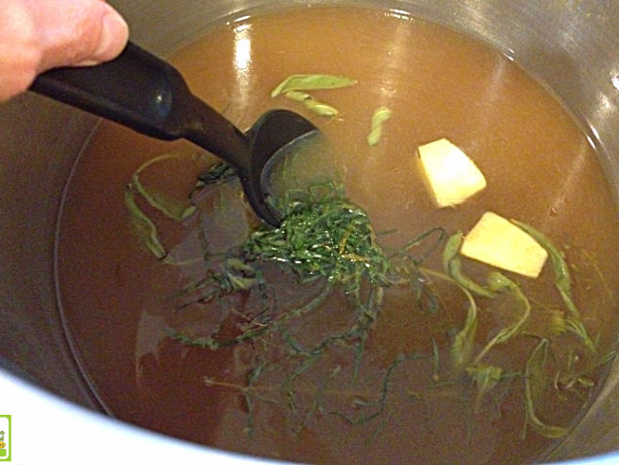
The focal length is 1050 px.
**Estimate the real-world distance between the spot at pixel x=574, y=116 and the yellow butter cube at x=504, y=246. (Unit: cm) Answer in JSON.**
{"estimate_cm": 10.9}

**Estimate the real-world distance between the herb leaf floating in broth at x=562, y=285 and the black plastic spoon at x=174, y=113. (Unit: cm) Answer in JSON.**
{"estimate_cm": 20.0}

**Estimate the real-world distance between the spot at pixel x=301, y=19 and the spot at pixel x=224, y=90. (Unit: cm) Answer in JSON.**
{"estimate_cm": 7.0}

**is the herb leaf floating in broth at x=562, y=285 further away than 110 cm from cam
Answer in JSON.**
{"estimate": false}

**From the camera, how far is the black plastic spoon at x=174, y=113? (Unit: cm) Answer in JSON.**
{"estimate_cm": 39.8}

